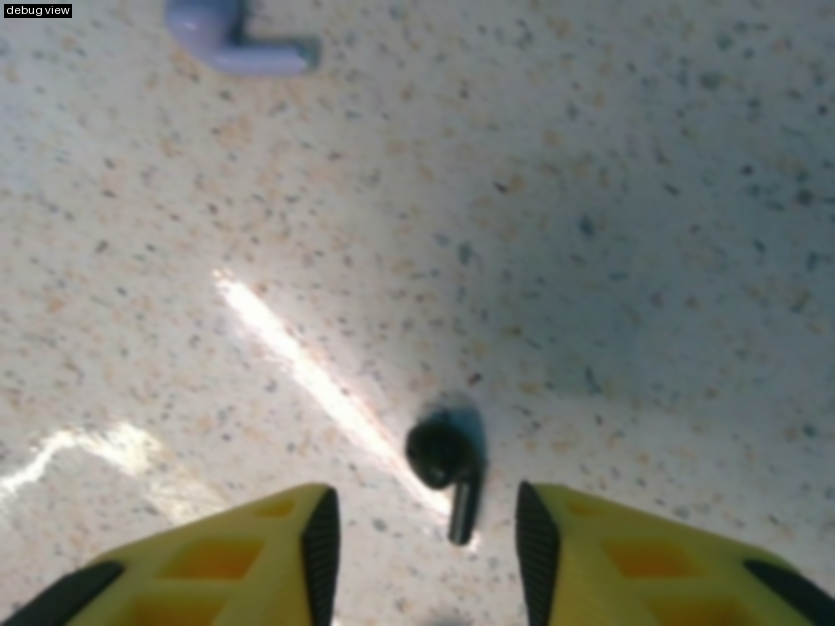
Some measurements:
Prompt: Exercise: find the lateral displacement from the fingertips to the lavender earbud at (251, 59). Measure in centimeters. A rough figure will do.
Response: left by 4

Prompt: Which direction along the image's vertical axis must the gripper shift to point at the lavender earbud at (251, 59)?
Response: up

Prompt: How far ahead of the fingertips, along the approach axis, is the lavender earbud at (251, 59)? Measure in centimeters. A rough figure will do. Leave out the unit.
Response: 6

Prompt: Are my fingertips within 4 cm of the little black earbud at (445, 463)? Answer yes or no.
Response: yes

